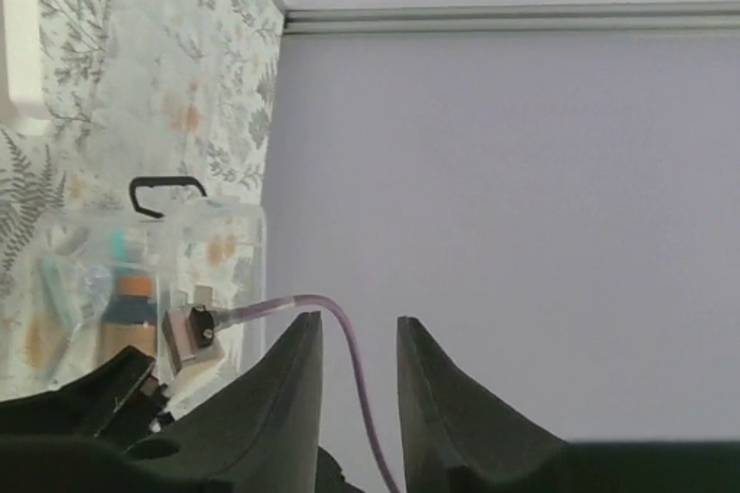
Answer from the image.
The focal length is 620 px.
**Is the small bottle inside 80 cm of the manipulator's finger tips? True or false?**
true

